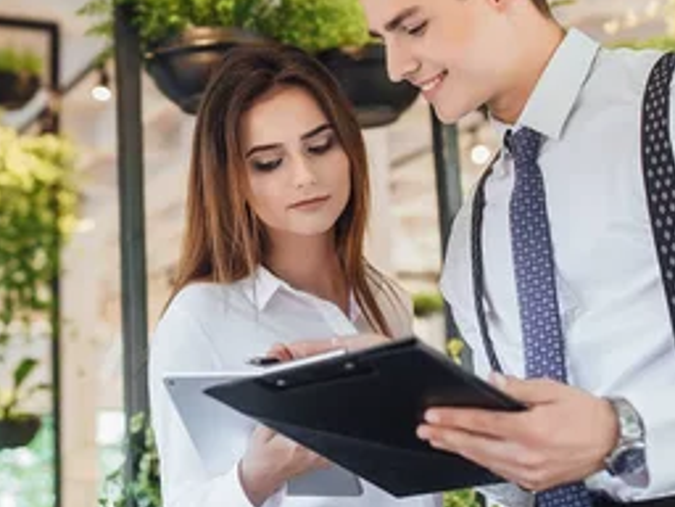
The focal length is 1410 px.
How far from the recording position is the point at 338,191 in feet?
6.80

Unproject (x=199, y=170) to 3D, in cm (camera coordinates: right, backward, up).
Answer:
(-20, -208, 12)

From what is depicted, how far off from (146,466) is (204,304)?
1.22 metres

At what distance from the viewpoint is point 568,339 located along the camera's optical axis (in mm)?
1604

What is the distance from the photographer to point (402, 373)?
1.29 meters

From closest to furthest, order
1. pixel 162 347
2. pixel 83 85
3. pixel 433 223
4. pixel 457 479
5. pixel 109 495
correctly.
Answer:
pixel 457 479 < pixel 162 347 < pixel 109 495 < pixel 83 85 < pixel 433 223

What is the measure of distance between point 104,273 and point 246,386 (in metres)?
10.8

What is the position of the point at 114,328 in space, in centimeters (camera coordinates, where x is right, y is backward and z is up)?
(-209, -1317, -71)

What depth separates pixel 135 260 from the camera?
10.6 feet

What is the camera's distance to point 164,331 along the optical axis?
2.03 metres

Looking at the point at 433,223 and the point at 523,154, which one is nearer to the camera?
the point at 523,154

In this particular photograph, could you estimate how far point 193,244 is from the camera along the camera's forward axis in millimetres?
2083

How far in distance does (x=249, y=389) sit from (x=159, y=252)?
9550 millimetres

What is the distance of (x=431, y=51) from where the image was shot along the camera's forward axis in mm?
1725

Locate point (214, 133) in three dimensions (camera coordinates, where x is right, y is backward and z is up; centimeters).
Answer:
(-18, -207, 18)

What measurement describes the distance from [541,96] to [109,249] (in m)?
10.3

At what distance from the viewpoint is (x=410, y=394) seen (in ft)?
4.42

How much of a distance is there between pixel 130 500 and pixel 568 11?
16.3ft

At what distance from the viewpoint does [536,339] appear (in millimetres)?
1597

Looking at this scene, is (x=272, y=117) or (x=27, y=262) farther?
(x=27, y=262)

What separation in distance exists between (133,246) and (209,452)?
4.88 ft

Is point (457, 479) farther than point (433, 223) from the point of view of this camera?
No

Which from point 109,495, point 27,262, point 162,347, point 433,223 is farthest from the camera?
point 433,223
